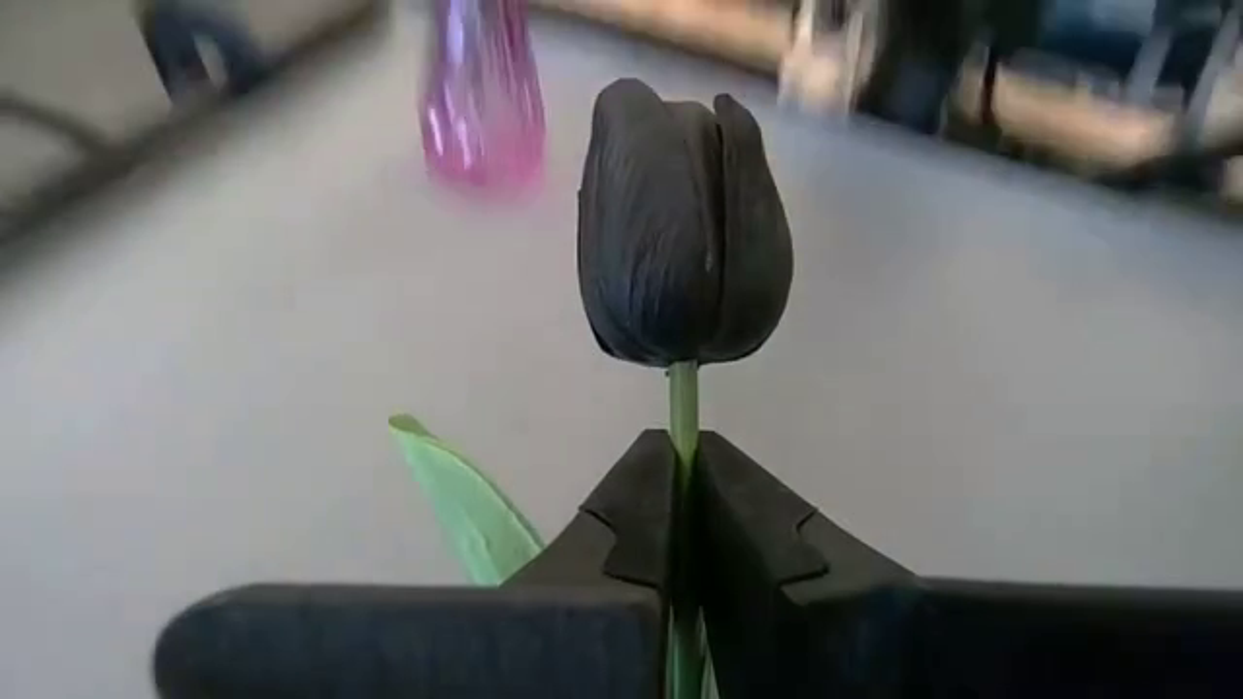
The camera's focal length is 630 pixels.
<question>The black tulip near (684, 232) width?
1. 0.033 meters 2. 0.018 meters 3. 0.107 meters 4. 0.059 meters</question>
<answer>1. 0.033 meters</answer>
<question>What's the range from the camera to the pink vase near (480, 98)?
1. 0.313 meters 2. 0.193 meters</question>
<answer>1. 0.313 meters</answer>
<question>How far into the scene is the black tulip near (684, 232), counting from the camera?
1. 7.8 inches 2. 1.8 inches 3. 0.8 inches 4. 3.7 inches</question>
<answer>4. 3.7 inches</answer>
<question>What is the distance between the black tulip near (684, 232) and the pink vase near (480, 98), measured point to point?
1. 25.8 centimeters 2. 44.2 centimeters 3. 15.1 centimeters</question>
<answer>1. 25.8 centimeters</answer>
